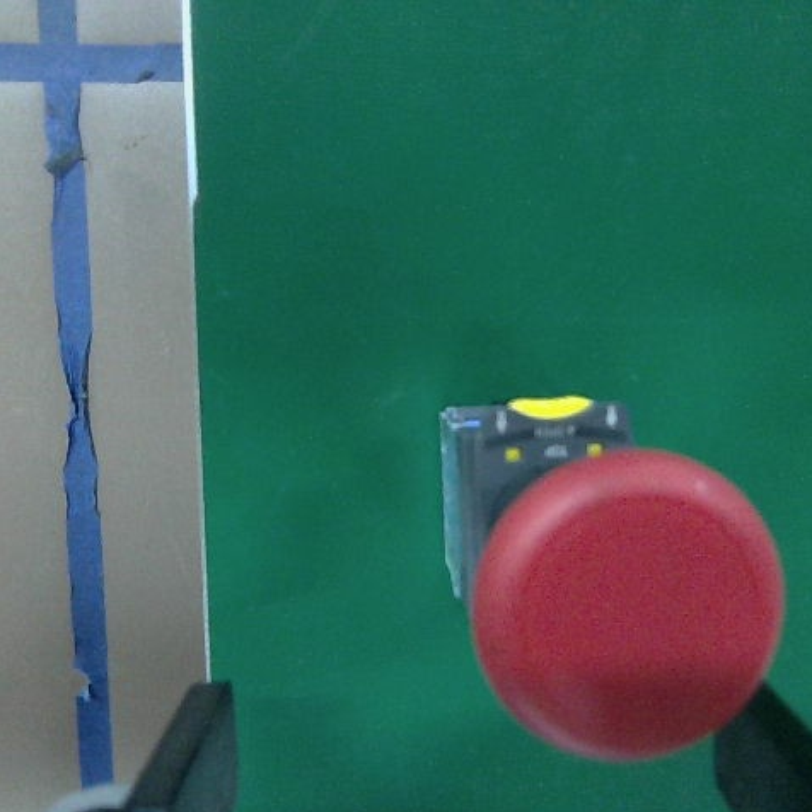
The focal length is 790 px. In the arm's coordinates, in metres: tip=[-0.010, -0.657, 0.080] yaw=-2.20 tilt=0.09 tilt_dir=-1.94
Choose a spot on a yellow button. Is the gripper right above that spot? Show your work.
Yellow button: at (534, 408)
Spot straight below the gripper: (462, 673)
Error right in the picture ≈ 0.011 m
Error up in the picture ≈ 0.059 m
Picture right, in the arm's axes = (cos(yaw), sin(yaw)) = (cos(-2.20), sin(-2.20)) = (-0.589, -0.808)
Picture up, in the arm's axes = (-sin(yaw), cos(yaw)) = (0.808, -0.589)
Move = error right * picture right + error up * picture up = 0.011 * (-0.589, -0.808) + 0.059 * (0.808, -0.589) = (0.041, -0.044) m
Target = tip + move = (-0.010, -0.657) + (0.041, -0.044) = (0.031, -0.701) m
Distance to move = sqrt(0.041^2 + (-0.044)^2) = 0.060 m
Lined up (within 0.02 m)? 0.060 >= 0.02, so no
